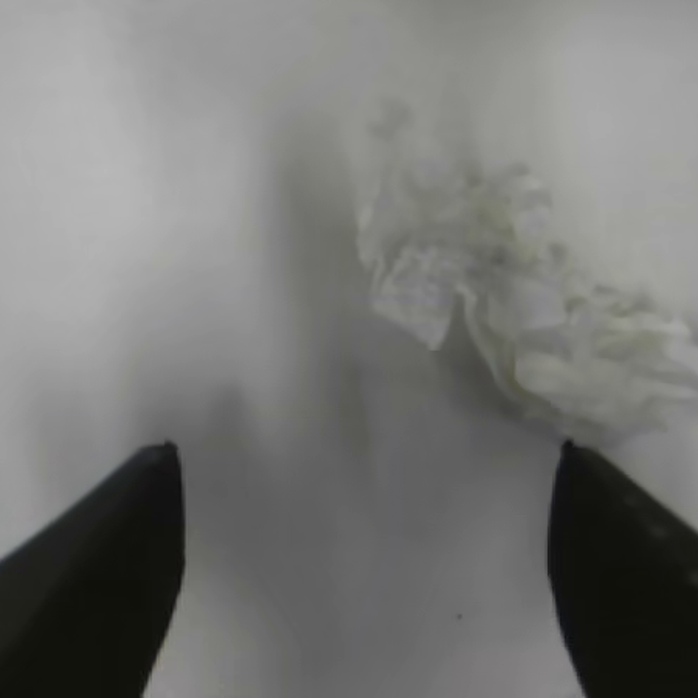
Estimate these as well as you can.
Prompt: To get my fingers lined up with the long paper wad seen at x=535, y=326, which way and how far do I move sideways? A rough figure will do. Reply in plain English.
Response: Laterally, the long paper wad seen at x=535, y=326 lies away from the gripper tips by 4 centimetres right.

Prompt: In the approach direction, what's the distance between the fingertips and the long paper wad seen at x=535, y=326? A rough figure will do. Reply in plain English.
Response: The remaining forward travel before the fingers are even with the long paper wad seen at x=535, y=326 is 5 centimetres.

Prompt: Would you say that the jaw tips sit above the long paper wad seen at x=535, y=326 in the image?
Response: No.

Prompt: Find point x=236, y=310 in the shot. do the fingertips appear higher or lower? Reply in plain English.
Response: In the shot, the fingertips appear lower than point x=236, y=310.

